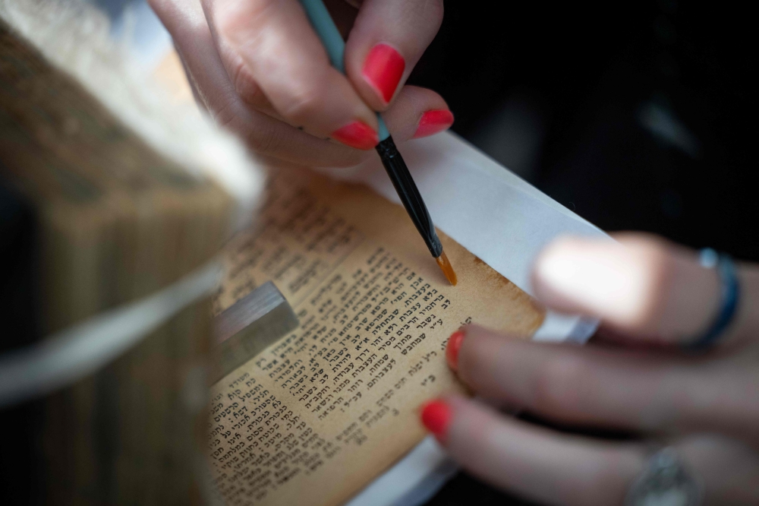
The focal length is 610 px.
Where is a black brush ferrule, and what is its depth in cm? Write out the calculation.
Pixel: (408, 194)
Endpoints: (382, 141), (439, 255)
Apparent size = √((439 - 382)² + (255 - 141)²) = 127 px
Real size ≈ 2.6 cm
Depth = focal length × real size / apparent size = 610 × 2.6 / 127 = 12.5 cm
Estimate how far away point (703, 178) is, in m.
0.179
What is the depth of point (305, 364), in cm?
12.1
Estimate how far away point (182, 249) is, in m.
0.073
